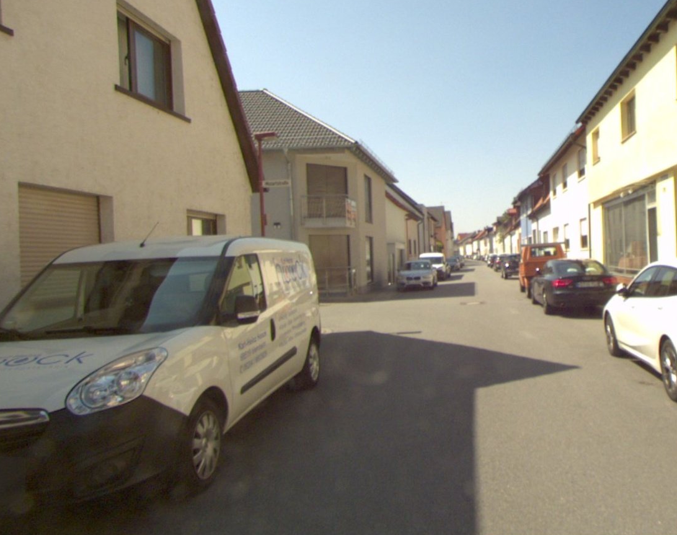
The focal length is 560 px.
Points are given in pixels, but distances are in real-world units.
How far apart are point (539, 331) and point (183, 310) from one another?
26.1 ft

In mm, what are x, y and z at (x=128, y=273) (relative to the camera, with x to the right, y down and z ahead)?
(-1571, 44, 5119)

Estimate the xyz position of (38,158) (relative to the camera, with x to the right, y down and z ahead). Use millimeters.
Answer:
(-3194, -1239, 7475)

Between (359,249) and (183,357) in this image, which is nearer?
(183,357)

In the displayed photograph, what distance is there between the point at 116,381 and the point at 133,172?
19.4 feet

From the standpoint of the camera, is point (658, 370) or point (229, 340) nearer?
point (229, 340)

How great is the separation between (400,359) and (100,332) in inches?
182

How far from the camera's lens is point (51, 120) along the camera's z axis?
25.1 ft

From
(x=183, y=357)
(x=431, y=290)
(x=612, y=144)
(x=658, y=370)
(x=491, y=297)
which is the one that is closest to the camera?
(x=183, y=357)

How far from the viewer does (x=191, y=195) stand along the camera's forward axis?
35.1ft

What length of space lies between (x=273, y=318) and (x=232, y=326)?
1218mm

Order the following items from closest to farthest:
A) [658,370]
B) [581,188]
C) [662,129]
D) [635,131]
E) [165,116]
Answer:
[658,370] → [165,116] → [662,129] → [635,131] → [581,188]

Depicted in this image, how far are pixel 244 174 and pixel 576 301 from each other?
25.9 feet

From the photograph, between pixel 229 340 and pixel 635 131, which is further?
pixel 635 131

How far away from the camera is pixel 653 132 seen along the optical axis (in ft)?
39.7

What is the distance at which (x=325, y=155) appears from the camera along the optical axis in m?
22.9

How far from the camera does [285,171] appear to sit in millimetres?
23278

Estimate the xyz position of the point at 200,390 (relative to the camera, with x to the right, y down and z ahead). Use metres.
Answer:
(-0.86, 0.84, 4.23)

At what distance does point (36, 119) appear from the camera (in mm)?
7438

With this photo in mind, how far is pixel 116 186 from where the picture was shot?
28.8 ft

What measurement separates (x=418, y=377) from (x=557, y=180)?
24.5 meters

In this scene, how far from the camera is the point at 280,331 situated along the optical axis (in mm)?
5968

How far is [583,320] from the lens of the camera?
1288 centimetres
